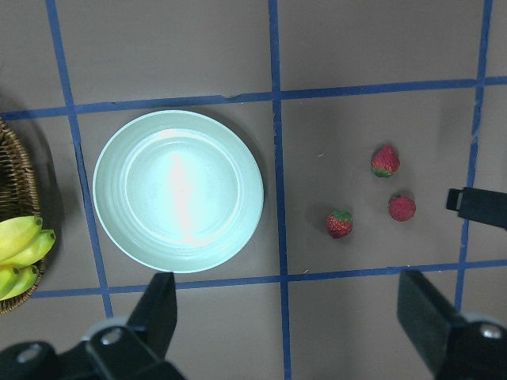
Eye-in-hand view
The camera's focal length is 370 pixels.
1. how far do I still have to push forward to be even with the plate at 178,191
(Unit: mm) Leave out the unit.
289
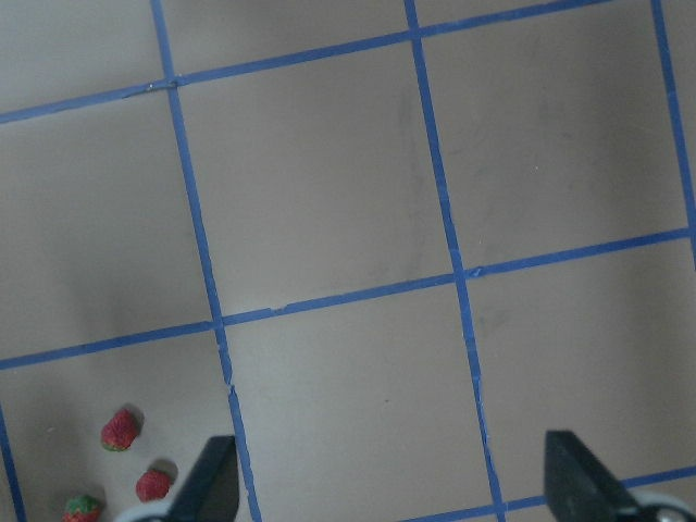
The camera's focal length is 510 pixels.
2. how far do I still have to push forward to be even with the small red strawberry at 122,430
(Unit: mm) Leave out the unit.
306
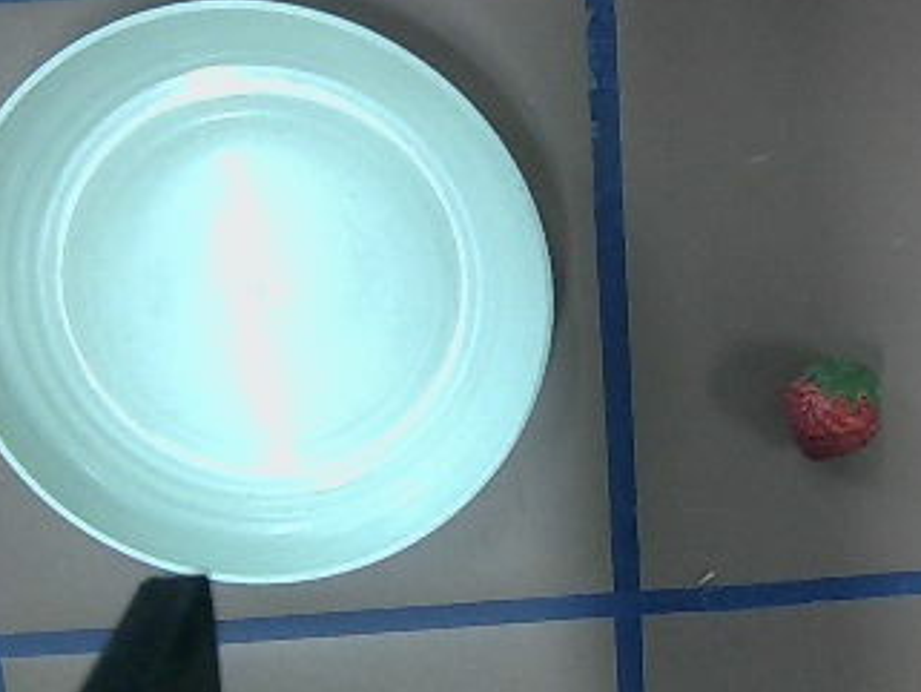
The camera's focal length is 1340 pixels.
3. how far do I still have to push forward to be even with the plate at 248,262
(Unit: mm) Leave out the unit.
293
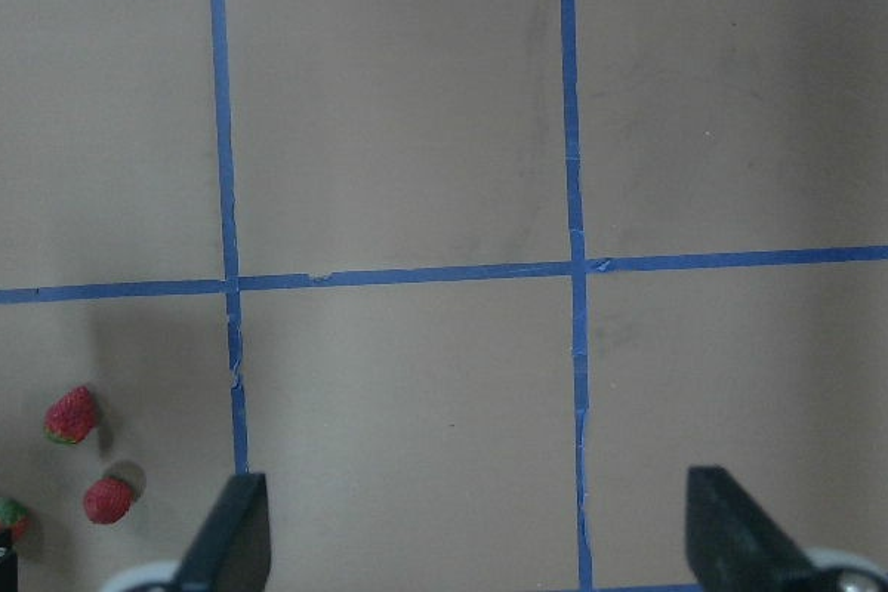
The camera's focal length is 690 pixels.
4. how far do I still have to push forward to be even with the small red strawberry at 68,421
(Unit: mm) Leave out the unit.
287
